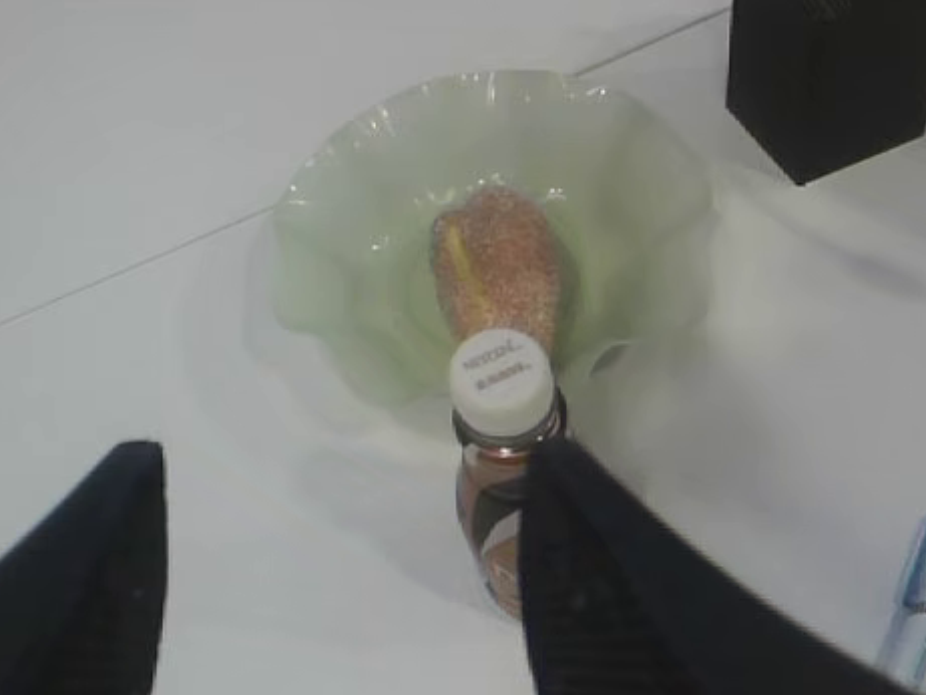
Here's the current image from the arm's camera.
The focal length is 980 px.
Query: Operator question: is the blue-grey pen at pixel (920, 591) on the right of the gripper?
Result: Yep.
Query: Give the lateral move that would center the gripper on the pen holder at pixel (836, 49).
Result: 22.7 centimetres right.
Query: Up or down, going by the wrist camera, to point the end effector at the blue-grey pen at pixel (920, 591)?
Result: Down.
Query: Depth reading at the blue-grey pen at pixel (920, 591)?
Result: 38.1 centimetres.
